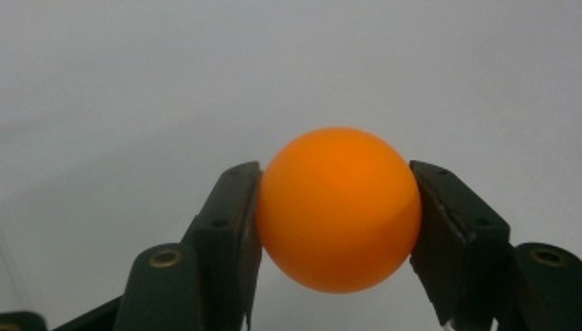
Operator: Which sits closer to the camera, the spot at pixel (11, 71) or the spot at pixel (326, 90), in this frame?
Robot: The spot at pixel (11, 71).
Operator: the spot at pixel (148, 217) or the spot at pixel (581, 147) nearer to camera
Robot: The spot at pixel (148, 217).
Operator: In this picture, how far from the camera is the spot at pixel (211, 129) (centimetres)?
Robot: 21.6cm.
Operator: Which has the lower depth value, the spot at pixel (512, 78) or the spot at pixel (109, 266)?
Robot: The spot at pixel (109, 266).
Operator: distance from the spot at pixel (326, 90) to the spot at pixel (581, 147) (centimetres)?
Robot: 21.6cm.
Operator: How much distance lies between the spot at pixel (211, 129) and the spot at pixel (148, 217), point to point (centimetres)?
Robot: 6.0cm.
